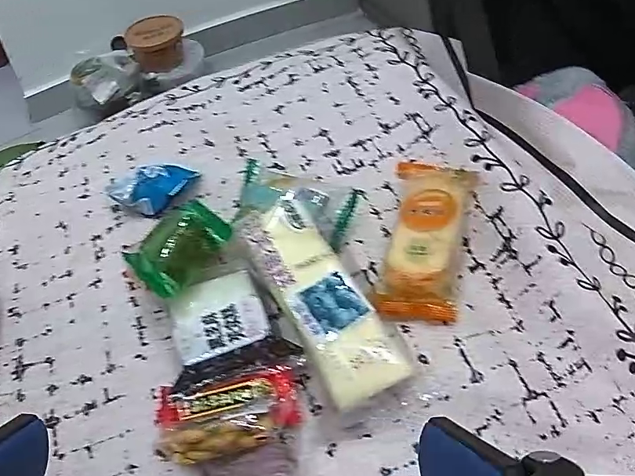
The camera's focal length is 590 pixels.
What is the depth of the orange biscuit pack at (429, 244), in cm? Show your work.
Real span ≈ 4.0 cm
Endpoints: (390, 238), (462, 249)
Span in the image = sqrt((462 - 390)^2 + (249 - 238)^2) = 73 px
Distance = focal length * real span / span in the image = 590 * 4.0 / 73 = 32.3 cm
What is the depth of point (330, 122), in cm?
42.0
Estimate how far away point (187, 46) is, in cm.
134.9
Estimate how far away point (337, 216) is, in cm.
33.0
